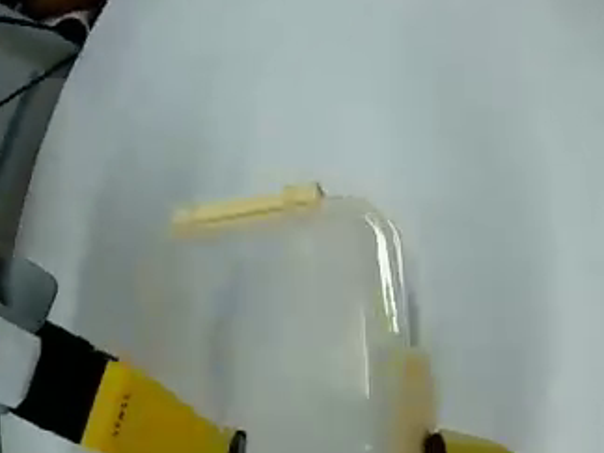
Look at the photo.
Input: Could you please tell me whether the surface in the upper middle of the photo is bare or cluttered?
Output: The surface there is bare.
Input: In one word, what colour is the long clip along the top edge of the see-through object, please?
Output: Yellow
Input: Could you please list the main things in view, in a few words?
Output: Clear plastic container, gripper parts, white tabletop
Input: Check which of the spot at pixel column 384, row 286 and the spot at pixel column 112, row 222 is farther from the camera.
Output: spot at pixel column 112, row 222
Input: Please compare the spot at pixel column 191, row 161 and the container at pixel column 295, row 351 and say which is nearer to the camera.
Output: container at pixel column 295, row 351
